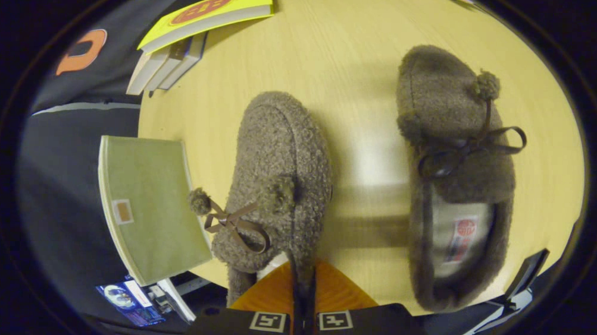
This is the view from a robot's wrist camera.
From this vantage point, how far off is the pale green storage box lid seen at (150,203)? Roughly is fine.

I'd say 9 inches.

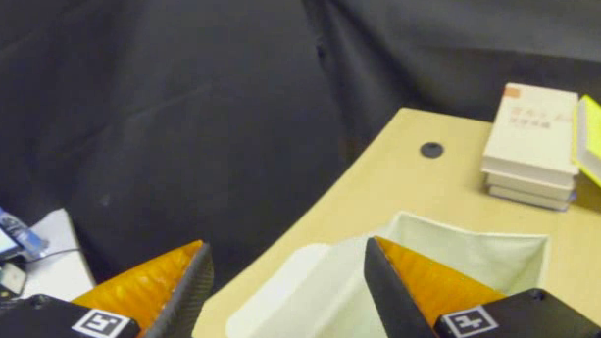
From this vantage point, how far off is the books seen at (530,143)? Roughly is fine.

I'd say 18 inches.

